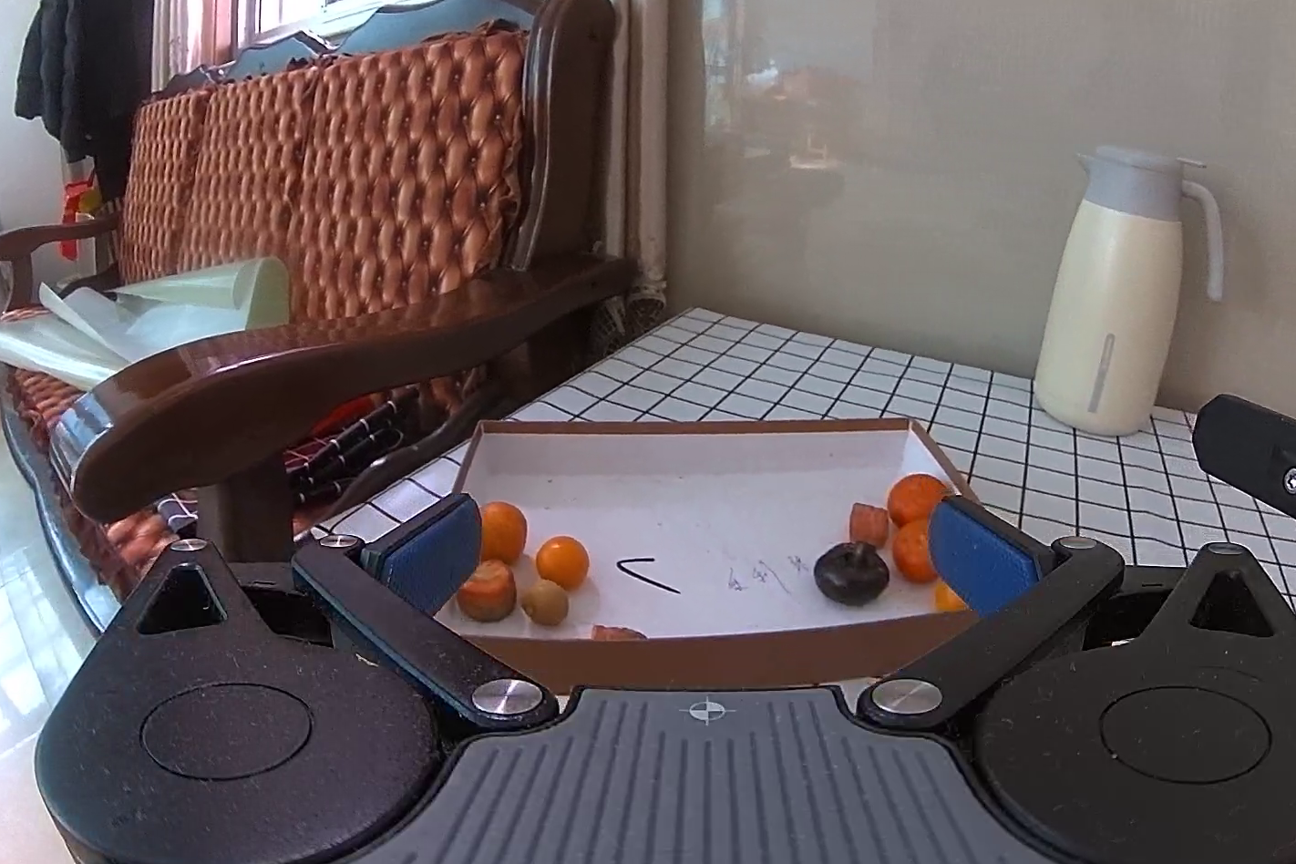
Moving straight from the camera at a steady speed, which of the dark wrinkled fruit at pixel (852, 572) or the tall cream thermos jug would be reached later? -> The tall cream thermos jug.
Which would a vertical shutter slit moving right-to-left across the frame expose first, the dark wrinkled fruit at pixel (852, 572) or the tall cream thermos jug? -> The tall cream thermos jug.
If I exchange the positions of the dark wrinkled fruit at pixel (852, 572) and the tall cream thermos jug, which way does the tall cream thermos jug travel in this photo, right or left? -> Left.
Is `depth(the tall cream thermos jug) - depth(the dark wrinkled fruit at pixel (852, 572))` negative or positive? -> Positive.
